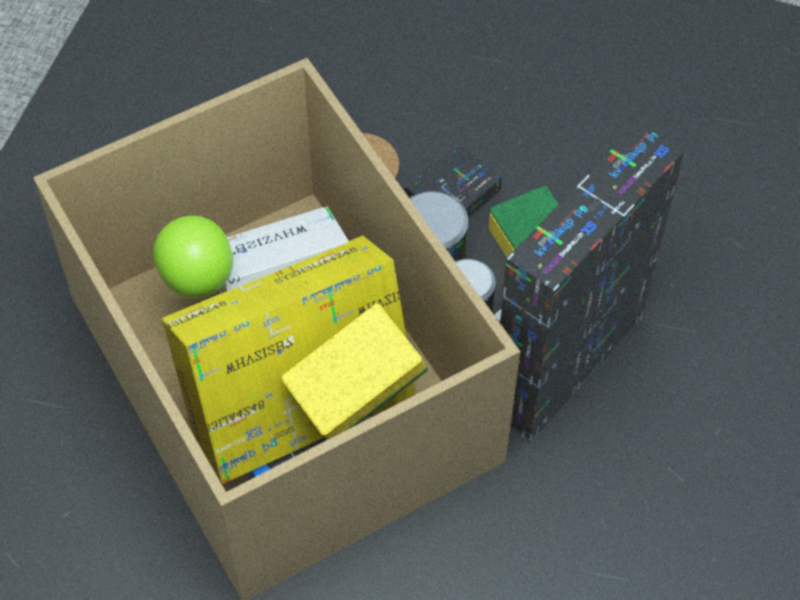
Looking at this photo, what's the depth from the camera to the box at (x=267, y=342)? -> 1.5 m
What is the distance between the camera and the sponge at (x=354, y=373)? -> 1.4 m
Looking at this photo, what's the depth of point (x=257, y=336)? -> 1.4 m
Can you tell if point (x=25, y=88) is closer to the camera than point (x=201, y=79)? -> no
